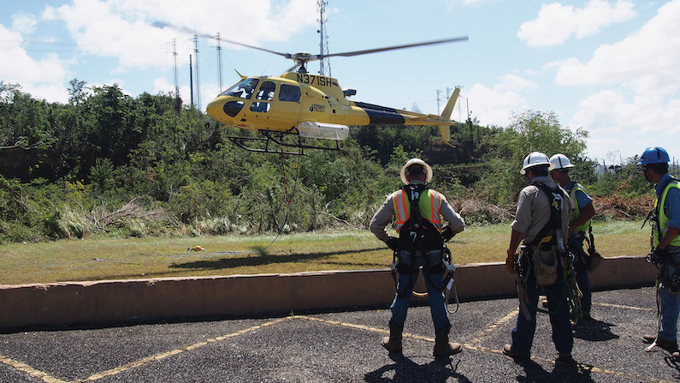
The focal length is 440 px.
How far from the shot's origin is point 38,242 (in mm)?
14192

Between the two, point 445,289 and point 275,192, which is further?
point 275,192

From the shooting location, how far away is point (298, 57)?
12.7 m

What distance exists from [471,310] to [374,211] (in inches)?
490

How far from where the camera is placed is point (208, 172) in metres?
28.7

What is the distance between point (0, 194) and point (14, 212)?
82 cm

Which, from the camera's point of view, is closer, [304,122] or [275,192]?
[304,122]

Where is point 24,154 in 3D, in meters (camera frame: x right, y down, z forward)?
(-23.17, -2.70, 32.64)

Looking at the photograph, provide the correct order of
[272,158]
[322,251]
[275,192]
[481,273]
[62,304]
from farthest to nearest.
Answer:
[272,158] → [275,192] → [322,251] → [481,273] → [62,304]

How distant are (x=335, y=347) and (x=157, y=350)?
6.27ft

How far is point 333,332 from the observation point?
5.33m

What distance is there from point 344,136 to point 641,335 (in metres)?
9.15

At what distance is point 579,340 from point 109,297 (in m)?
5.80

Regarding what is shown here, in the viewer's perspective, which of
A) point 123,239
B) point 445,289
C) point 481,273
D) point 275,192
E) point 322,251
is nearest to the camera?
point 445,289

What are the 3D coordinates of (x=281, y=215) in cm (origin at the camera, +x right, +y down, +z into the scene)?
(-229, 94, 1748)

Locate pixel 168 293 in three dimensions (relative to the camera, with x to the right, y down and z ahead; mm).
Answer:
(-2309, 1366, 5969)

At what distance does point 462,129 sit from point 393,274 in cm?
5930

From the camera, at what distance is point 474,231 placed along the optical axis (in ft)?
53.3

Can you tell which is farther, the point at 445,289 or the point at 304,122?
the point at 304,122

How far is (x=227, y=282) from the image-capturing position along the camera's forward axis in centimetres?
617

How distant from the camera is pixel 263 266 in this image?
8849 mm

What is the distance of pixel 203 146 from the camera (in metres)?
34.1

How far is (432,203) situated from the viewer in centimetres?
456
